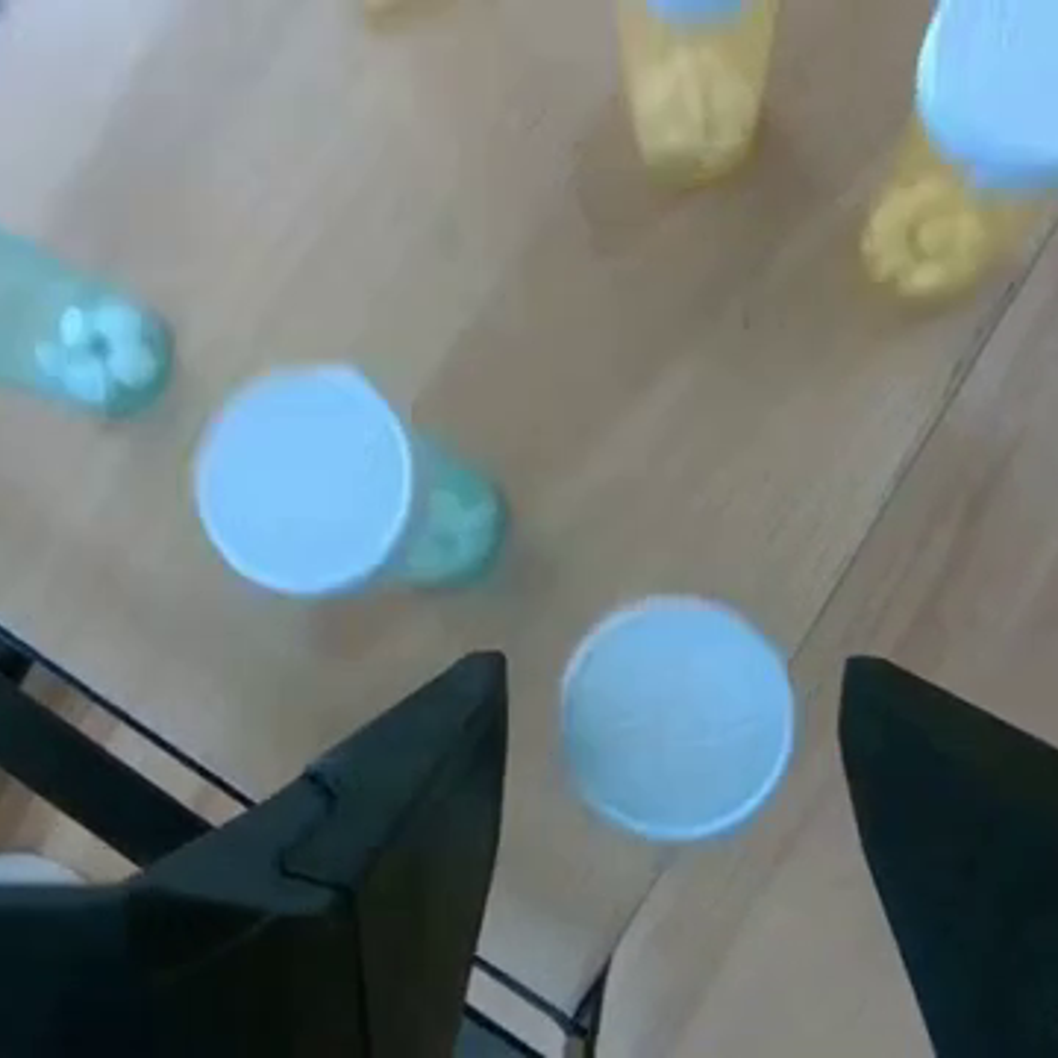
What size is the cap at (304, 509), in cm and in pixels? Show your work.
Physical size: about 2.6 cm
Endpoints: (304, 368), (304, 595)
Size in the image = 595 - 368 = 227 px
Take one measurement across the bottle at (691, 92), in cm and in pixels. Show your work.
Physical size: about 2.2 cm
Endpoints: (627, 92), (762, 92)
Size in the image = 762 - 627 = 135 px
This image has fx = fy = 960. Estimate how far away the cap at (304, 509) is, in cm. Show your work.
Distance from the camera = focal length * physical size / size in the image = 960 * 2.6 / 227 = 11.0 cm
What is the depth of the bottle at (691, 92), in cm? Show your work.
Distance from the camera = focal length * physical size / size in the image = 960 * 2.2 / 135 = 15.6 cm
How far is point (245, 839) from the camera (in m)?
0.064
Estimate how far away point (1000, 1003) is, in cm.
7.3
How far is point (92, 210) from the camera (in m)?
0.181
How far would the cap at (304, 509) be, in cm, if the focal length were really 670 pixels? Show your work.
Distance from the camera = focal length * physical size / size in the image = 670 * 2.6 / 227 = 7.7 cm
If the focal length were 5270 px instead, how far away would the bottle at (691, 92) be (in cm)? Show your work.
Distance from the camera = focal length * physical size / size in the image = 5270 * 2.2 / 135 = 85.9 cm
